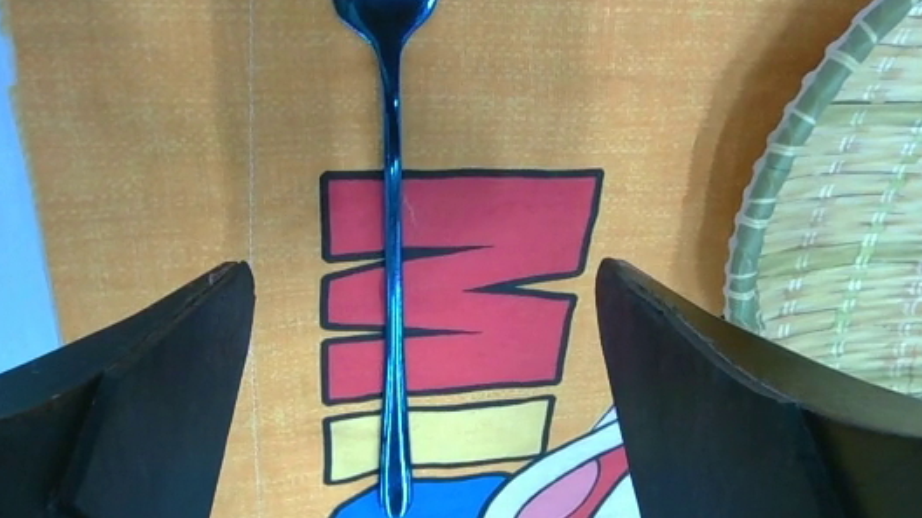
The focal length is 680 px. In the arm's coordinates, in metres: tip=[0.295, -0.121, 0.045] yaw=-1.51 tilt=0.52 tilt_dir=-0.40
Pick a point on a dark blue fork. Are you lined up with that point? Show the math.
Dark blue fork: pixel (388, 138)
Where the gripper would land: (395, 222)
Error right in the picture ≈ -0.002 m
Error up in the picture ≈ 0.024 m
Picture right, in the arm's axes = (cos(yaw), sin(yaw)) = (cos(-1.51), sin(-1.51)) = (0.061, -0.998)
Picture up, in the arm's axes = (-sin(yaw), cos(yaw)) = (0.998, 0.061)
Move = error right × picture right + error up × picture up = -0.002 × (0.061, -0.998) + 0.024 × (0.998, 0.061) = (0.024, 0.003) m
Target = tip + move = (0.295, -0.121) + (0.024, 0.003) = (0.319, -0.118) m
Distance to move = √(0.024² + 0.003²) = 0.024 m
Lined up (within 0.02 m)? 0.024 ≥ 0.02, so no
